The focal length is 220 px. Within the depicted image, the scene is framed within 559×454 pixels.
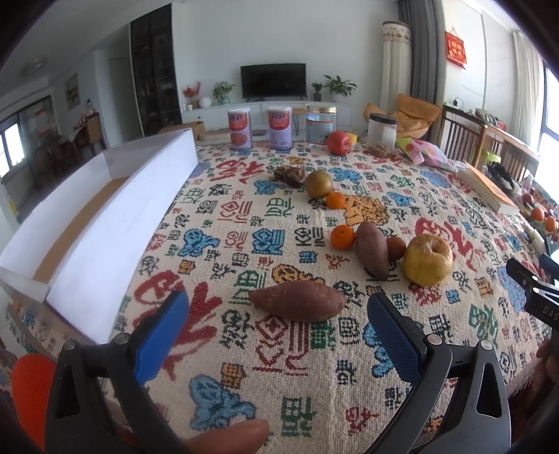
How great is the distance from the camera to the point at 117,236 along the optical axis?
8.30 inches

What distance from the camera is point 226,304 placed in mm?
213

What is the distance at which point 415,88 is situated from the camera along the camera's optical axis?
5.914 ft

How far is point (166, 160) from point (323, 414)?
422 millimetres

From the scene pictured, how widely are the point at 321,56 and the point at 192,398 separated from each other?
10.413 ft

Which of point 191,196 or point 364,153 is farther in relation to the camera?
point 364,153

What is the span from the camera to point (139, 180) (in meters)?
0.26

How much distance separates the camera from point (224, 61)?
2.21 m

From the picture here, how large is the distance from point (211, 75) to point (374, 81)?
223.1 centimetres

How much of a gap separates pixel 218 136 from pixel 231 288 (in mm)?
2622

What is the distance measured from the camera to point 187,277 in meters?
0.24

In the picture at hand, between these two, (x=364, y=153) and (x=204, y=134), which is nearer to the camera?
(x=364, y=153)

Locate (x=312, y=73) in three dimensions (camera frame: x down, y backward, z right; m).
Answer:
(-2.066, -2.252, 0.475)

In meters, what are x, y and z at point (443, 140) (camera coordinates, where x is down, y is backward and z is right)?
(-1.003, -1.700, 1.849)

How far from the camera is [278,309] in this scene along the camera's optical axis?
0.19m

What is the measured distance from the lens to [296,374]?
0.15m

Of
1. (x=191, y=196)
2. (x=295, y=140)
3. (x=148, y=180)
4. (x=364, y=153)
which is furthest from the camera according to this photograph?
(x=295, y=140)

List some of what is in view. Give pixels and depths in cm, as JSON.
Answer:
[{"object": "white box", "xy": [115, 224], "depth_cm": 20.8}, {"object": "sweet potato", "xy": [298, 301], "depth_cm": 18.1}, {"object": "patterned tablecloth", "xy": [314, 377], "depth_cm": 15.0}, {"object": "yellow apple", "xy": [427, 259], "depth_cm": 18.7}]
